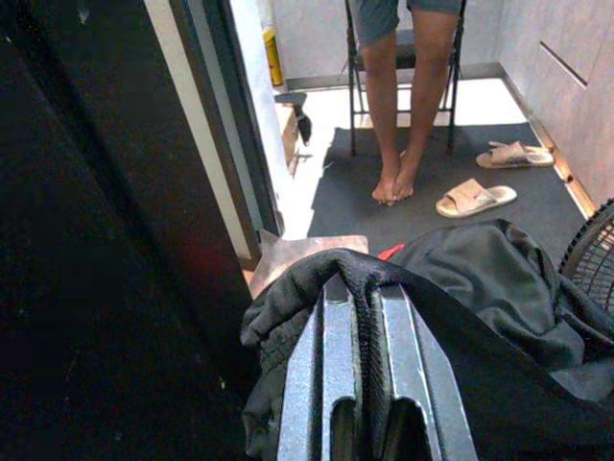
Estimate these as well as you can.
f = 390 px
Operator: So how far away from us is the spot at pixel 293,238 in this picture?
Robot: 128.7cm
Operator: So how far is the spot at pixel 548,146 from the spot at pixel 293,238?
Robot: 104.1cm
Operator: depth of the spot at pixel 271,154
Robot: 120.8cm
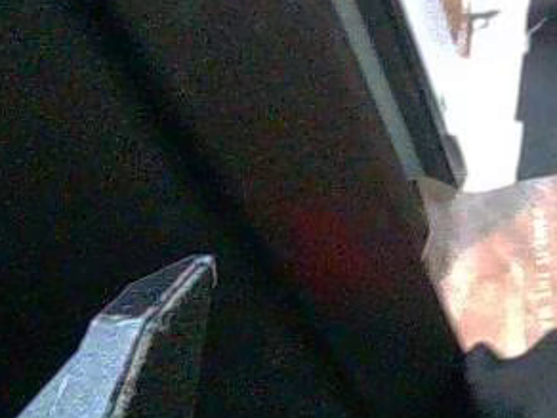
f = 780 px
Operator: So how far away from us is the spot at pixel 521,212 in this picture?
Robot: 112.8cm
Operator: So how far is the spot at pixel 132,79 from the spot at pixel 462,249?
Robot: 99.1cm
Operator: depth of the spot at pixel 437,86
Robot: 118.1cm
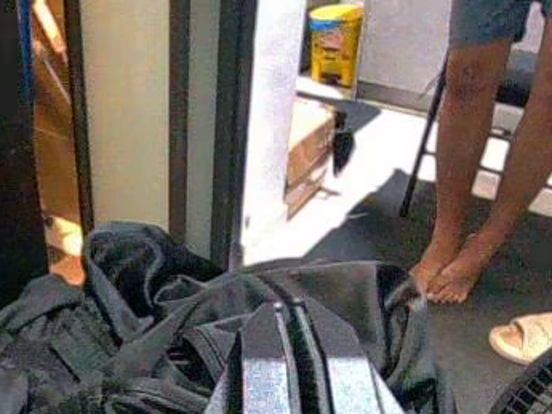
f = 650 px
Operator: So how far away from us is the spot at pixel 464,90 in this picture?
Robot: 134.8cm
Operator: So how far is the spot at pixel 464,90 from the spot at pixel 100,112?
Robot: 72.7cm
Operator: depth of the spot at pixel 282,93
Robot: 133.7cm
